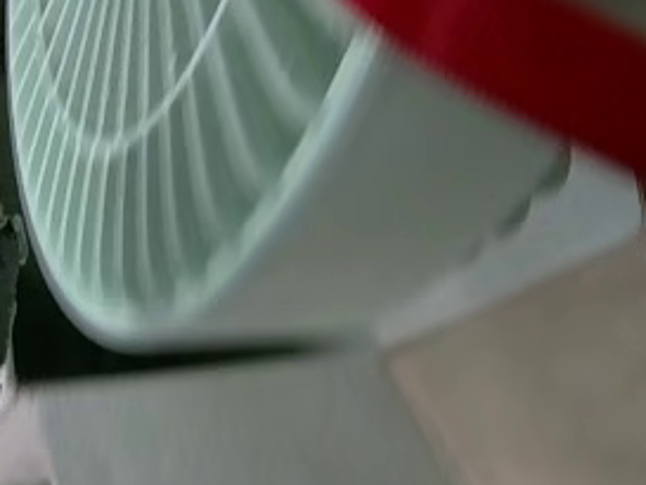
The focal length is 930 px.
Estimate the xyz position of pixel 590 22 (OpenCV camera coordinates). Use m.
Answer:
(0.019, -0.016, 0.066)

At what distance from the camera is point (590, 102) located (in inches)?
2.68

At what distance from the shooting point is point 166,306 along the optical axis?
10.8 cm

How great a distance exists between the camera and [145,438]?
18.5 centimetres

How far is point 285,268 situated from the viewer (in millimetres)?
94

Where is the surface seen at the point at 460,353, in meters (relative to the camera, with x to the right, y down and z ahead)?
(0.026, 0.021, 0.179)

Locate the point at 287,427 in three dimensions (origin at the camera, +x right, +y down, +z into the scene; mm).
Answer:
(-8, 39, 202)

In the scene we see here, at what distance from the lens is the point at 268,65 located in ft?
0.300

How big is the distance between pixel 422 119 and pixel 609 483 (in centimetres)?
9.0

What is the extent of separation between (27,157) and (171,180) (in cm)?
6.4

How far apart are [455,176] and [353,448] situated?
0.423 feet

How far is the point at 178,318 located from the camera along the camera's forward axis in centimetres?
10.6

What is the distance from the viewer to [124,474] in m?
0.179

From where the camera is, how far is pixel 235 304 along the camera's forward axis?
101 mm

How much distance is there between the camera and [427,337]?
7.42 inches
